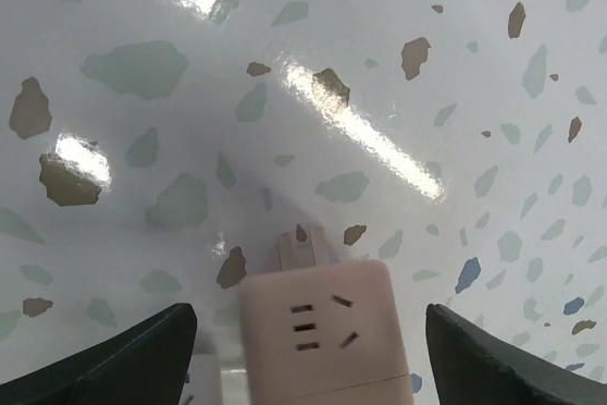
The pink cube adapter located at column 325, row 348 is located 1.4 centimeters from the end effector's fingertips.
